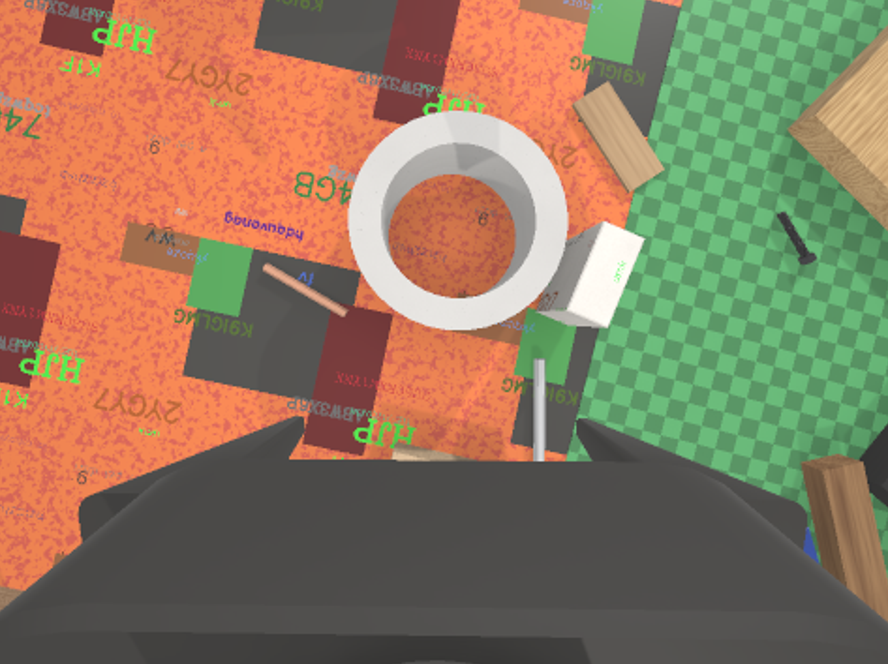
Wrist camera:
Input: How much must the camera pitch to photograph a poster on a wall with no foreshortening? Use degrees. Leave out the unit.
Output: 87
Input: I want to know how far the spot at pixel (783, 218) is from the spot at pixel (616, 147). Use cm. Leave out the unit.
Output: 10.8
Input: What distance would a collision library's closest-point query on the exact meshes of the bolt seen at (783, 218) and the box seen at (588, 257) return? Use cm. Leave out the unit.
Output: 11.0
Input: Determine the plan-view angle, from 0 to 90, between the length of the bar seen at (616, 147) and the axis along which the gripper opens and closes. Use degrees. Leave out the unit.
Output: 57
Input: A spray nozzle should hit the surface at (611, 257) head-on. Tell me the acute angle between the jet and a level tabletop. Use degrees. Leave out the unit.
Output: 90
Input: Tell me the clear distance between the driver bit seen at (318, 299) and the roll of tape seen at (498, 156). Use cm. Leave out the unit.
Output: 2.1
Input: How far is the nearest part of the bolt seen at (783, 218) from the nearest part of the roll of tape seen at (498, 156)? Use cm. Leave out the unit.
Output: 14.1
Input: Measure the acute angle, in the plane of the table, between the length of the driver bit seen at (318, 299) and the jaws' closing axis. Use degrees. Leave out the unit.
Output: 30
